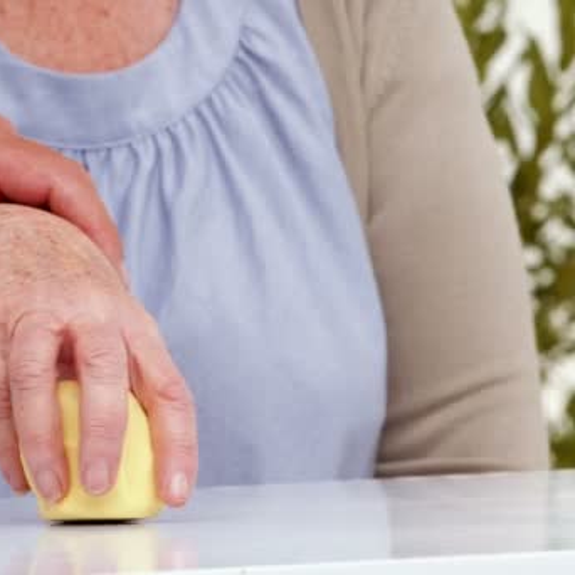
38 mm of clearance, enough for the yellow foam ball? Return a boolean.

false

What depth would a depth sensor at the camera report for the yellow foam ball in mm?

~1081 mm

